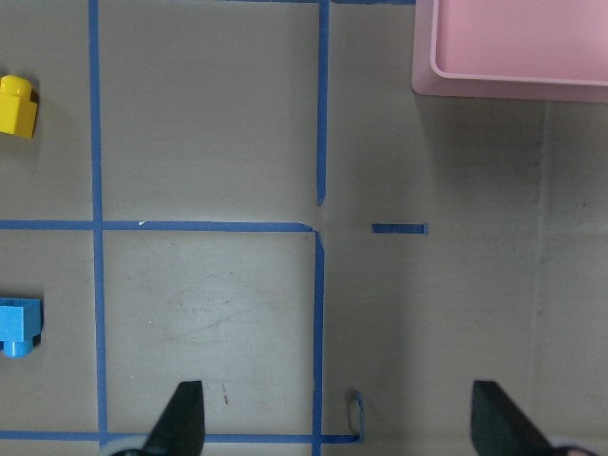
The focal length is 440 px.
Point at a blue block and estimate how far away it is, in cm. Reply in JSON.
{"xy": [19, 327], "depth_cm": 45.3}
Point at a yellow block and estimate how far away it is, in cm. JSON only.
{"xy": [17, 104], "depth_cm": 43.5}
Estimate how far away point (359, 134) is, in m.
0.471
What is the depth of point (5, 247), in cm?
47.8
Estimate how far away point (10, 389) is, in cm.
49.1
